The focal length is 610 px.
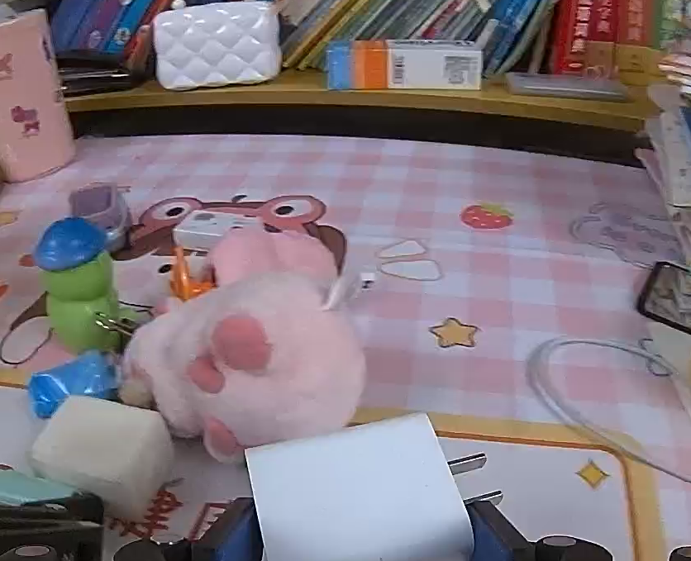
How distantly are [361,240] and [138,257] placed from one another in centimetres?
15.3

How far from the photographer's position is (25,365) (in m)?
0.32

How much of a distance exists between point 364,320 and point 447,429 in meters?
0.09

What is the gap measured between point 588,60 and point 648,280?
1.038 feet

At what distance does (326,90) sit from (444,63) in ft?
0.37

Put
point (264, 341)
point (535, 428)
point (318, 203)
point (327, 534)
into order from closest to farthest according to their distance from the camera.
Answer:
point (327, 534)
point (264, 341)
point (535, 428)
point (318, 203)

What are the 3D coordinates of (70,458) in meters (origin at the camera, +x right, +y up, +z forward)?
(-0.113, -0.070, 0.228)

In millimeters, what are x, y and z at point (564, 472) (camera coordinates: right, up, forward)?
(95, -81, 246)

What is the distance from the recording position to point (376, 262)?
0.39m

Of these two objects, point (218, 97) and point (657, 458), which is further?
point (218, 97)

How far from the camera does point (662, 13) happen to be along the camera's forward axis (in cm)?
56.2

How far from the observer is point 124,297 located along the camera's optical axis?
1.214ft

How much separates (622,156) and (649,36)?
16.3 centimetres

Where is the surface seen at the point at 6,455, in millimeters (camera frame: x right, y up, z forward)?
(-169, -81, 264)

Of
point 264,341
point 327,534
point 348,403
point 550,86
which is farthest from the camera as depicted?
point 550,86

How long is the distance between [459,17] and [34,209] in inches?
17.26

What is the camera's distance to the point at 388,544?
0.12 m

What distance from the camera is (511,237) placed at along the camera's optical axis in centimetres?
41.2

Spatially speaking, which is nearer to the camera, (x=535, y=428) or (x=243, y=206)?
(x=535, y=428)

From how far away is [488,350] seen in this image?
0.32 meters

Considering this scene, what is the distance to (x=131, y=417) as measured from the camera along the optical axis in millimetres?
244

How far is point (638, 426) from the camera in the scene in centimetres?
26.4

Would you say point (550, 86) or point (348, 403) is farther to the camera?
point (550, 86)
